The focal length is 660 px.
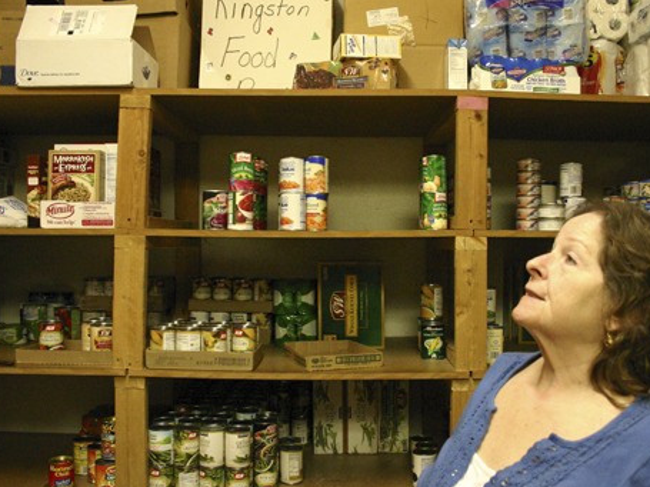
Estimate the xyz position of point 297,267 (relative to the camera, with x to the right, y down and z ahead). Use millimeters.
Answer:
(-110, 100, 2697)

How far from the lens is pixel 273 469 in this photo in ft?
6.99

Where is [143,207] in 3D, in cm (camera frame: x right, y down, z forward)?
(-56, -11, 208)

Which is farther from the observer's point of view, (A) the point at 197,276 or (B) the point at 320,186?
(A) the point at 197,276

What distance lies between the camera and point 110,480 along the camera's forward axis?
215cm

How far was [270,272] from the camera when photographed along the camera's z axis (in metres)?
2.70

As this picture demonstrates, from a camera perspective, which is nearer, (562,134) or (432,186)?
(432,186)

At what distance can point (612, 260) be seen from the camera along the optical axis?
47.4 inches

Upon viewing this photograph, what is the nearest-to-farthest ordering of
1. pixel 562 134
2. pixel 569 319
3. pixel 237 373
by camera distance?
pixel 569 319, pixel 237 373, pixel 562 134

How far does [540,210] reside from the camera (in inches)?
82.7

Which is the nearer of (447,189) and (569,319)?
(569,319)

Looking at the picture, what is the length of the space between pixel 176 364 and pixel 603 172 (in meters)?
1.83

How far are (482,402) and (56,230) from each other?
4.62 feet

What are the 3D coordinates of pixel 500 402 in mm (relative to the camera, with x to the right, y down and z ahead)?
(388, 350, 1424)

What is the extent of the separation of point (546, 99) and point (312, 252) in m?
1.11

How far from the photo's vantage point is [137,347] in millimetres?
2074

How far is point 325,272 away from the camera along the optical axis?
2.47m

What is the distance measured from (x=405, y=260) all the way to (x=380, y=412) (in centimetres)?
62

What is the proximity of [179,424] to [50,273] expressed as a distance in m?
1.03

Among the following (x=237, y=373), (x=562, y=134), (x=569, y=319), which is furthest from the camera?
(x=562, y=134)

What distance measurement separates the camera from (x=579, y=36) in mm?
2178

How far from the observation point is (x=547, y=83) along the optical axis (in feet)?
6.81

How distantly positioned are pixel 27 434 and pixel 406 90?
2058 millimetres
